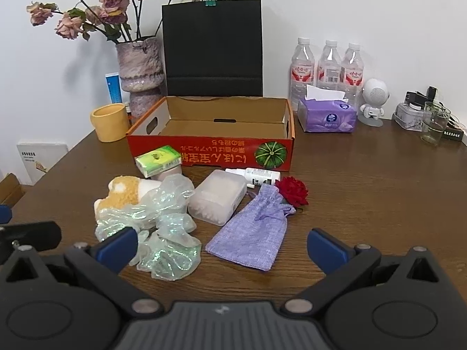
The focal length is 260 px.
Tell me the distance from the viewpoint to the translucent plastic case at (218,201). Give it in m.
Estimated at 0.37m.
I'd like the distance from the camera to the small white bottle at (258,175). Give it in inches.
It's about 17in away.
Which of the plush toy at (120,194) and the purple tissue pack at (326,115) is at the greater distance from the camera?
The more distant is the purple tissue pack.
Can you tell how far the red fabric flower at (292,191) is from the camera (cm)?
Roughly 40cm from the viewpoint.
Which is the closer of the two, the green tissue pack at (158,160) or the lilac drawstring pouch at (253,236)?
Should be the lilac drawstring pouch.
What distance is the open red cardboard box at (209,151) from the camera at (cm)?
Estimated at 49cm.
